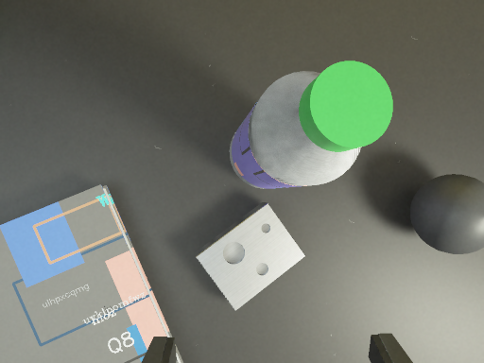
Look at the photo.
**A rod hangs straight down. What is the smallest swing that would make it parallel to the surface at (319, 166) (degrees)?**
25 deg.

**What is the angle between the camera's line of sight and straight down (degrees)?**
8 deg.

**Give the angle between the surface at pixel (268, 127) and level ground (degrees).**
65 deg.

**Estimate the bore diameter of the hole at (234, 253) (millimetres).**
15 mm.

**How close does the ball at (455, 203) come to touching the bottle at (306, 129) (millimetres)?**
84 mm.

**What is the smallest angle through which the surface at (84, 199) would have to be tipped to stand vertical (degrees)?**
90 deg.

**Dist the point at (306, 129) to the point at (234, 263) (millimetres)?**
140 mm.

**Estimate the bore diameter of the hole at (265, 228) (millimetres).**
7 mm.

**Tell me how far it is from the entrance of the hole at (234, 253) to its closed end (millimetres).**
5 mm.

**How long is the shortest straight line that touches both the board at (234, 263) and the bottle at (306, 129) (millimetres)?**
10 mm.

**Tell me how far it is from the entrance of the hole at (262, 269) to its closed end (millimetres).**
4 mm.

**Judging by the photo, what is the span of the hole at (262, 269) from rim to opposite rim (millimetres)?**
9 mm.

